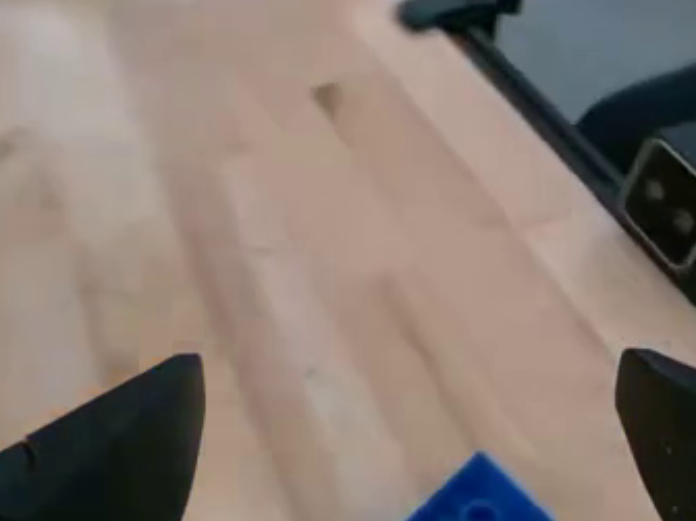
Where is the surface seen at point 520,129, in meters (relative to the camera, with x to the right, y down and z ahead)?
(0.090, -0.068, 0.352)

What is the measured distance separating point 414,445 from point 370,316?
0.059 m

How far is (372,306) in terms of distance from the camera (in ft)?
0.947

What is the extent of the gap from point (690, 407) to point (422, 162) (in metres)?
0.262

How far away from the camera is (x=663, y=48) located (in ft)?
5.003

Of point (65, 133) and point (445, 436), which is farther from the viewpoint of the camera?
point (65, 133)

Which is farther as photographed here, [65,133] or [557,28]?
[557,28]

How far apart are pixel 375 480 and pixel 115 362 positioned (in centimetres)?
11.6

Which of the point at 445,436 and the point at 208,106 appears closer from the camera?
the point at 445,436

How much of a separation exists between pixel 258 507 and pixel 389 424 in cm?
5.6

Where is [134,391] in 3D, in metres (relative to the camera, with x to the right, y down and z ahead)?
(-0.029, 0.018, 0.090)

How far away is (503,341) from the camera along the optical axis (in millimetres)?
276

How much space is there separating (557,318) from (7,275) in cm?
24.5

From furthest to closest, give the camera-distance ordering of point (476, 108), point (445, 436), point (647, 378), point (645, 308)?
point (476, 108)
point (645, 308)
point (445, 436)
point (647, 378)

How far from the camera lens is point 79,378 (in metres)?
0.272

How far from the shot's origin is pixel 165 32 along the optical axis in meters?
0.420

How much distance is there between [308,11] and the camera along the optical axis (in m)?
0.427

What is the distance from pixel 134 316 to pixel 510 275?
0.539 feet

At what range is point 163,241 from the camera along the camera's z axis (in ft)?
1.032

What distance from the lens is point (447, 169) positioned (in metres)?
0.337

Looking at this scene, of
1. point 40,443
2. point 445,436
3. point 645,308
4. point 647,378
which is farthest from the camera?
point 645,308

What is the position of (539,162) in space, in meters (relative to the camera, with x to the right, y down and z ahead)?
(0.095, -0.049, 0.337)

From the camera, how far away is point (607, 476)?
24.0cm
